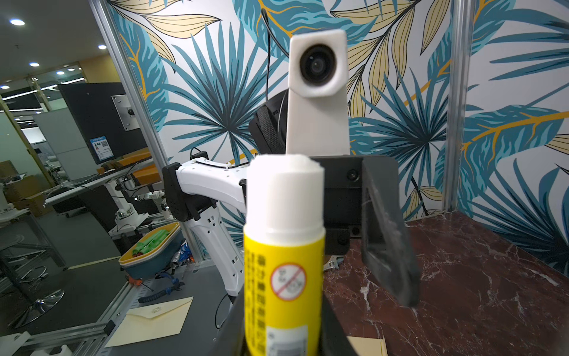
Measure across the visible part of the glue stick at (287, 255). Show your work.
Actual size ≈ 2.0 cm
Edges: (244, 255), (323, 255)
Apparent size = 323 - 244 = 79 px
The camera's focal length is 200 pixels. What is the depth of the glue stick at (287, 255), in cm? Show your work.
Distance = focal length × actual size / apparent size = 200 × 2.0 / 79 = 5.1 cm
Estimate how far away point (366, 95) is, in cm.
65.8
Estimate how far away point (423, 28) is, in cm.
60.4
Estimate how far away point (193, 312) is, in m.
0.61
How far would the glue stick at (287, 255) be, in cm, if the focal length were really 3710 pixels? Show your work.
Distance = focal length × actual size / apparent size = 3710 × 2.0 / 79 = 93.9 cm
